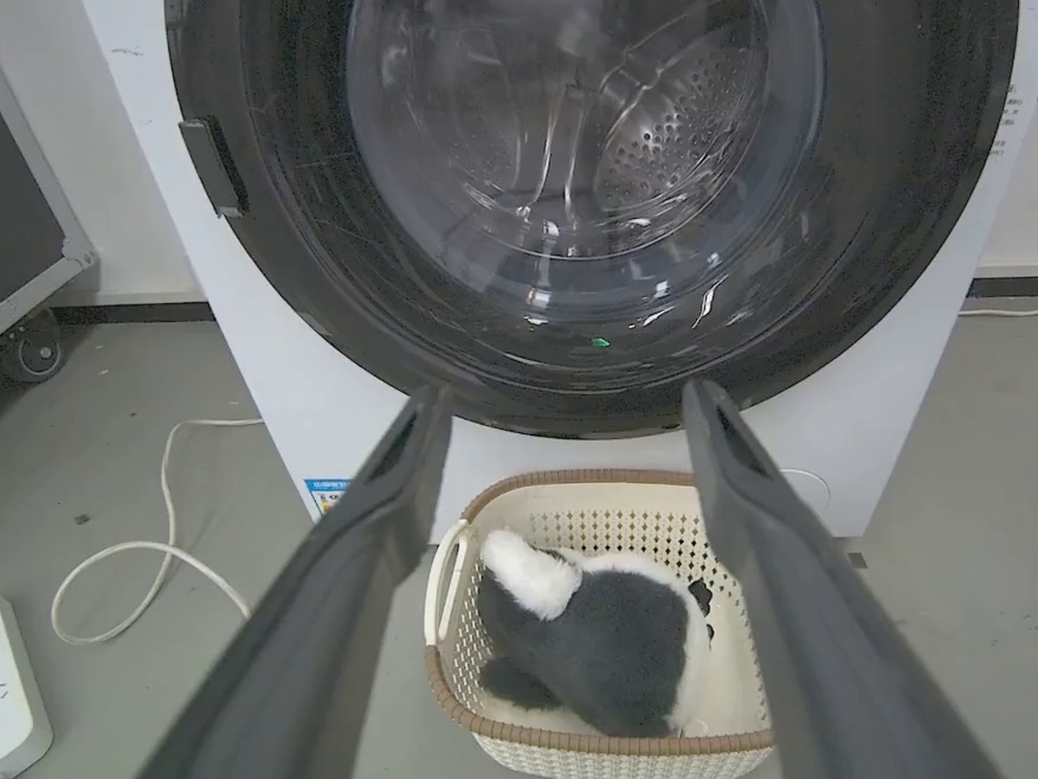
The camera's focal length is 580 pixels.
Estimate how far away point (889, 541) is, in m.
0.665
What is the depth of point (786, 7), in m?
0.348
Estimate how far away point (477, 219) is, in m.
0.450
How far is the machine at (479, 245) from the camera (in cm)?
43.2
